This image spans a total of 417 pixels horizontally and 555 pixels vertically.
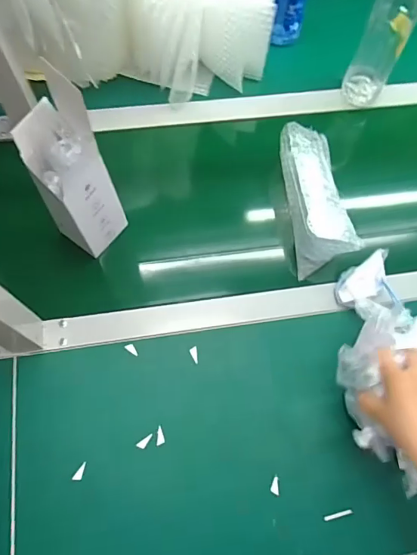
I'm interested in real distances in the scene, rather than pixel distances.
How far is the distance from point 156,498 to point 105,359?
0.604ft

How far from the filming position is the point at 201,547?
0.51 metres

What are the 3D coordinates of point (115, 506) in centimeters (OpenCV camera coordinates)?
(-11.3, 27.8, 52.3)

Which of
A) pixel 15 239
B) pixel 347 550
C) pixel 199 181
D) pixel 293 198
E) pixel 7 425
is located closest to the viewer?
pixel 347 550

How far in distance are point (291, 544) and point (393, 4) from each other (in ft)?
2.35

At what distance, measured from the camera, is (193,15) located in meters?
0.64

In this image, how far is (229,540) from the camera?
0.51 meters

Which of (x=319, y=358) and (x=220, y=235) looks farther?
(x=220, y=235)

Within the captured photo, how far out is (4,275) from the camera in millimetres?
725

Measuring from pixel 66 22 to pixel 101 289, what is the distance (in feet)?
1.37

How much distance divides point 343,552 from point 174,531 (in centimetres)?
19.9

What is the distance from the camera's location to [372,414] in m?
0.45

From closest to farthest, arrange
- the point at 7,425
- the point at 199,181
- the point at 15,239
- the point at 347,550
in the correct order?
the point at 347,550 → the point at 7,425 → the point at 15,239 → the point at 199,181

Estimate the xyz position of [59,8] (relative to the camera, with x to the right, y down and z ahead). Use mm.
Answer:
(-203, -367, 595)

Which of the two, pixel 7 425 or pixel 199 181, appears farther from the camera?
pixel 199 181

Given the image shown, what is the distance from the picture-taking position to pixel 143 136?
33.68 inches

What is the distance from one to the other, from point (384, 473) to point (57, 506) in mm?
383

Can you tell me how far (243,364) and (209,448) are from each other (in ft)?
0.38

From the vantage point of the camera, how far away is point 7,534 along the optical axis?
48.5 cm

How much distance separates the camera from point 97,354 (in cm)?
55.7

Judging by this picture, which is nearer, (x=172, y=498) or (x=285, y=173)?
(x=172, y=498)

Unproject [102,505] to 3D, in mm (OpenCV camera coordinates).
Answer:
(-128, 275, 520)

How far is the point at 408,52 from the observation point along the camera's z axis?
0.94 m
